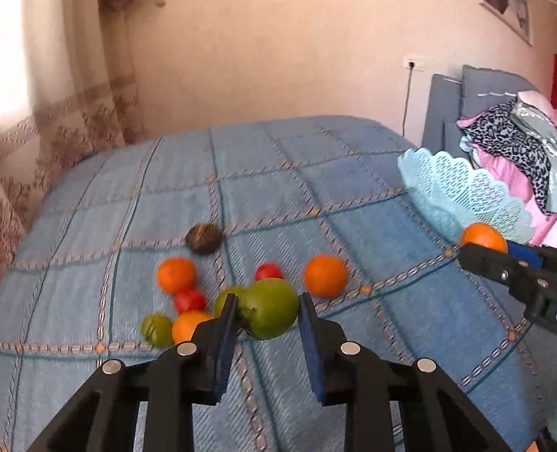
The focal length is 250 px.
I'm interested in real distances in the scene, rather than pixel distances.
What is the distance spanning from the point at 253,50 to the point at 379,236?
1124 millimetres

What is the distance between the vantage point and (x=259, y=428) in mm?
135

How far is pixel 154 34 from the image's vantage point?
2.658 feet

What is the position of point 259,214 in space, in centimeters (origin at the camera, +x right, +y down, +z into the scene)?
(-2.3, -1.4, 31.8)

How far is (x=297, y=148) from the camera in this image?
0.469 m

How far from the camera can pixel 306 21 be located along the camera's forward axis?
0.937 m

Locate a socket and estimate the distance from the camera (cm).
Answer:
(418, 62), 113.9 cm

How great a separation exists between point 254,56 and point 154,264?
114.0 cm

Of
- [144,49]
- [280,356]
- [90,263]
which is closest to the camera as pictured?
[280,356]

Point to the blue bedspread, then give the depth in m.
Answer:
(123, 407), 0.046 m

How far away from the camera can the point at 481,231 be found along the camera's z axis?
130mm

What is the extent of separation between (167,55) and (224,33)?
280 mm

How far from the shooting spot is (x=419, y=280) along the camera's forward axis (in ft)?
0.758

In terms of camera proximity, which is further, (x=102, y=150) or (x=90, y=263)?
(x=102, y=150)

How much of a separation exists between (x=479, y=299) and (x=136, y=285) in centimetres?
36.0

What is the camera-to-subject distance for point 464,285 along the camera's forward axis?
216mm

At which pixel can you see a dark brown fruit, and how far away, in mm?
(204,238), 259 mm

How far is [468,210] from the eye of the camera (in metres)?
0.309

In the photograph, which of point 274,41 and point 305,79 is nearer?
point 274,41

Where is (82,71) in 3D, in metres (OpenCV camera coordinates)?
(-0.592, -0.489, 0.495)

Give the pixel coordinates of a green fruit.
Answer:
[270,307]
